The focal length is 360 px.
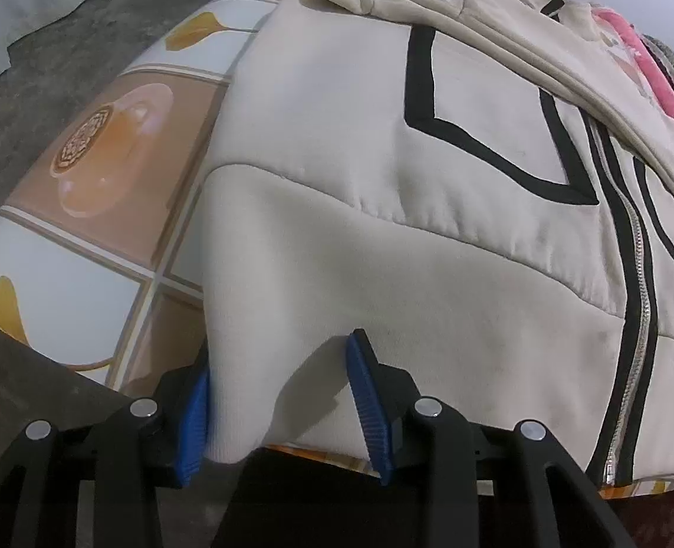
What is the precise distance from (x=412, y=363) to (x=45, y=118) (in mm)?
993

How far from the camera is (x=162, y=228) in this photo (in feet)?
0.392

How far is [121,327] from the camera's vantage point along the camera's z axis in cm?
10.6

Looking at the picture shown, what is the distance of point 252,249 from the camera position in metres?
0.111

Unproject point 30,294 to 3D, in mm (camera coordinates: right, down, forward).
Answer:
(-113, 10, 99)

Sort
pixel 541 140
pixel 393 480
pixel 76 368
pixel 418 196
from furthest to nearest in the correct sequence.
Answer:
1. pixel 541 140
2. pixel 418 196
3. pixel 76 368
4. pixel 393 480

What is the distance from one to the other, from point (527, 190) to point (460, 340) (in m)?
0.085

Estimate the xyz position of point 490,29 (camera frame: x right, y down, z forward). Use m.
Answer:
(0.126, -0.181, 0.213)

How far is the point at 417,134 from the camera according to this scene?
0.486 ft

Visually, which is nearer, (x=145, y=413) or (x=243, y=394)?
(x=145, y=413)

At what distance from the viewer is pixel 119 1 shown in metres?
0.850

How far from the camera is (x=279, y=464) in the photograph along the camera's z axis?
0.344 ft

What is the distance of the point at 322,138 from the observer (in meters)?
0.129

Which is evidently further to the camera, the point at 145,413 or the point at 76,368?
the point at 76,368

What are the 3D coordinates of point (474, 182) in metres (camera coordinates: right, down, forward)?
(0.059, -0.037, 0.143)

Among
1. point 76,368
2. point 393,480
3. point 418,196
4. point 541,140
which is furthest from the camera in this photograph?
point 541,140

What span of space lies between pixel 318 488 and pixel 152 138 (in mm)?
148

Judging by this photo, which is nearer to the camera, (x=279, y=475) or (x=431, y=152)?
(x=279, y=475)

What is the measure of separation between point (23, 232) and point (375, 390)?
0.466 ft

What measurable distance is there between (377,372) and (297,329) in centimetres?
3.1

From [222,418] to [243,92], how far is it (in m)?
0.119

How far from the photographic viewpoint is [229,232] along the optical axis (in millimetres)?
110

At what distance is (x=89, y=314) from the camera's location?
10.4 centimetres
